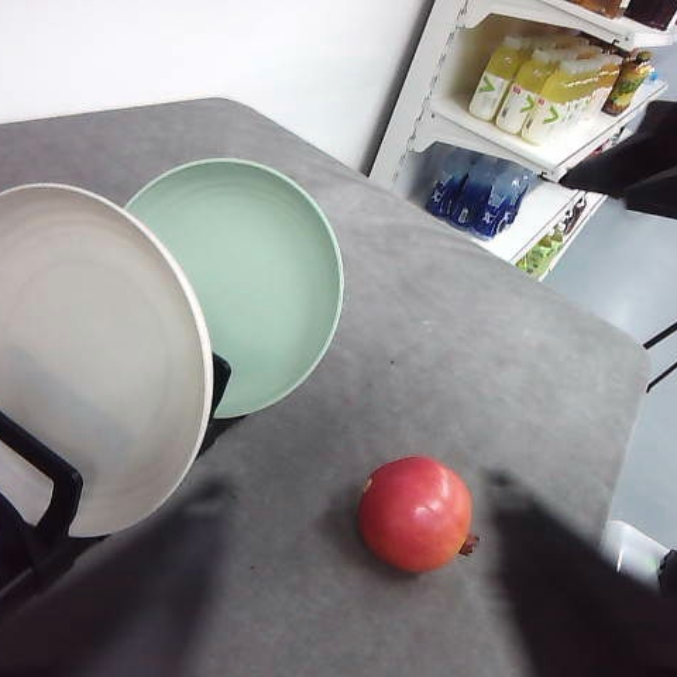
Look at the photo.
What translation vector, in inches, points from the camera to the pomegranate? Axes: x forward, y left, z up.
(17.2, -1.5, -4.7)

